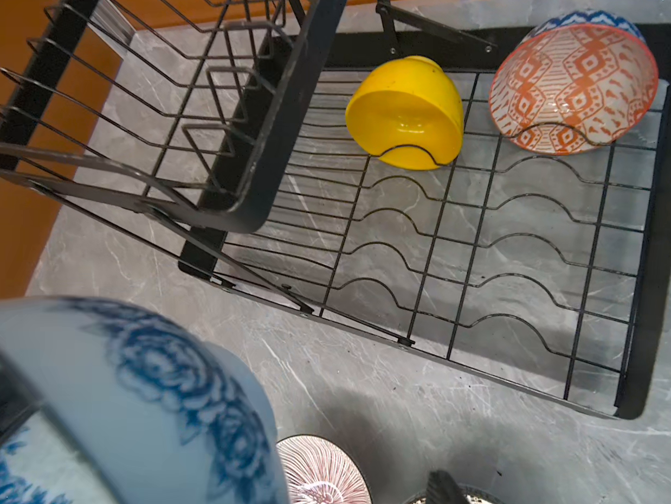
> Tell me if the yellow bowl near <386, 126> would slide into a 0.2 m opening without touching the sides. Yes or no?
Yes
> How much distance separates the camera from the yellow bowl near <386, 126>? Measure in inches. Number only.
14.9
